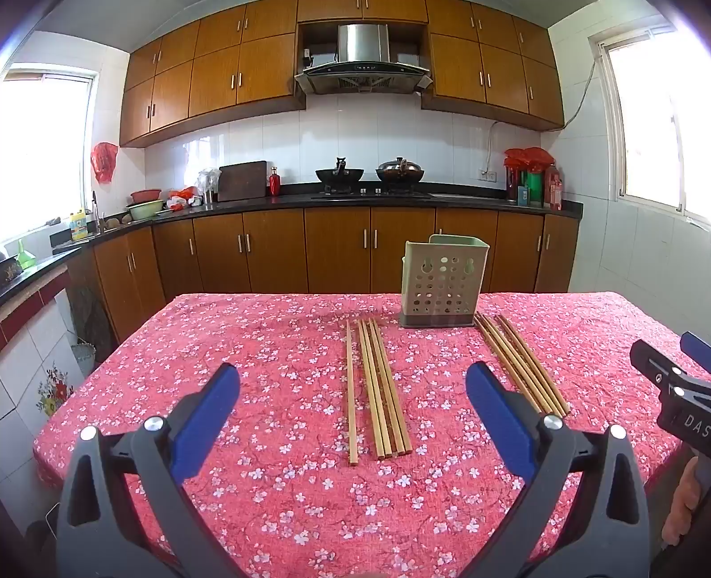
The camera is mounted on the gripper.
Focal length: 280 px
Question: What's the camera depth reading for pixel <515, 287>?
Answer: approximately 1.70 m

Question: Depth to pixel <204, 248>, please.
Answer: approximately 1.61 m

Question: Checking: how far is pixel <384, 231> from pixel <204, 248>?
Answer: approximately 1.18 m

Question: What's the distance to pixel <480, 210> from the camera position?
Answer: approximately 1.52 m

